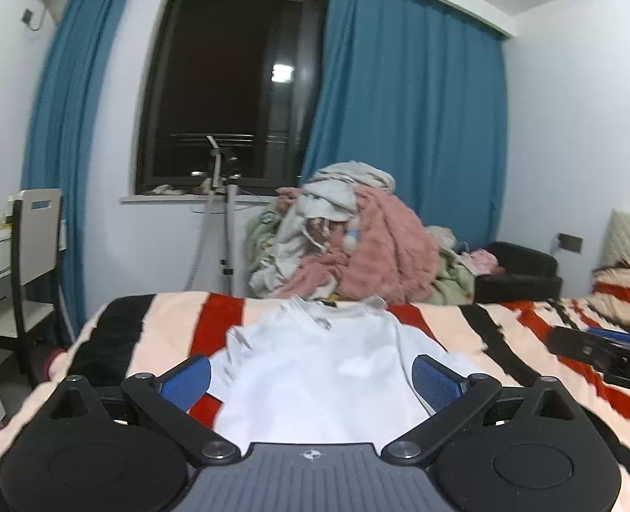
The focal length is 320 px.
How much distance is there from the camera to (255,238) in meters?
1.511

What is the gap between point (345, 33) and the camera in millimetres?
1535

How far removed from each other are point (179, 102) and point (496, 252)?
2.176 meters

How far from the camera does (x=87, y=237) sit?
148.6cm

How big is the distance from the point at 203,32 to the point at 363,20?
3.164 feet

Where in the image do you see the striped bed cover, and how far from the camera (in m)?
(501, 338), 0.639 m

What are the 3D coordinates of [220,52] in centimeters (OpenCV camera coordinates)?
(-56.5, -125.1, 157.5)

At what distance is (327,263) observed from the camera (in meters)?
1.298

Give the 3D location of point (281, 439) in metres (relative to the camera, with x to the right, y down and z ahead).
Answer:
(-0.036, 0.197, 0.300)

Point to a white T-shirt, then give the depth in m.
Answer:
(318, 368), 0.458 m

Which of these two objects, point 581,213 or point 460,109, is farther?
point 460,109

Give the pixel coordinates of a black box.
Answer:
(518, 274)

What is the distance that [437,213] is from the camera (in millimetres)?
1889

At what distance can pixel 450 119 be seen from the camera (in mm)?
1775

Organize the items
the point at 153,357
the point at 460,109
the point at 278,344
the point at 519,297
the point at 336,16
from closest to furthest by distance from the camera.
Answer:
the point at 153,357, the point at 278,344, the point at 519,297, the point at 336,16, the point at 460,109

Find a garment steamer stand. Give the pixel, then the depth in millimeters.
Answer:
(224,222), 1399 millimeters

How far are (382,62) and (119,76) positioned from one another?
155.0 centimetres

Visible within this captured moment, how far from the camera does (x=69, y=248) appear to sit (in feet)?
4.499

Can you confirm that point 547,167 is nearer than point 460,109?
Yes

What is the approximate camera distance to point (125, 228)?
154.2 centimetres

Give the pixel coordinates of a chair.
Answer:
[32,257]

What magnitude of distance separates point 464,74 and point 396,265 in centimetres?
152.9
